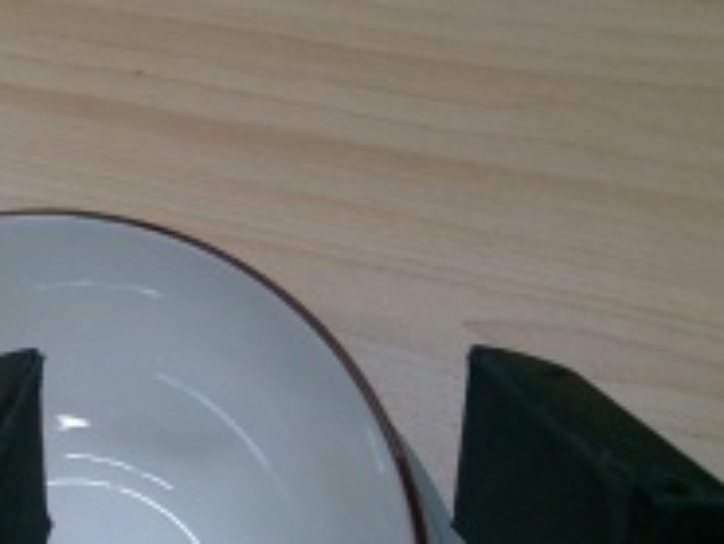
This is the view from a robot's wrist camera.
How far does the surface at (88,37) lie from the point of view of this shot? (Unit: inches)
9.5 inches

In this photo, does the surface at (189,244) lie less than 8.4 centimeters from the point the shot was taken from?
no

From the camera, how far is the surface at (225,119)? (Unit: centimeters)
23.2 centimeters

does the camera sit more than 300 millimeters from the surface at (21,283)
no

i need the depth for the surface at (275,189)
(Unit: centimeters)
22.3 centimeters

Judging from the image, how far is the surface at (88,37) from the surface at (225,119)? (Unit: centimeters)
5.0 centimeters

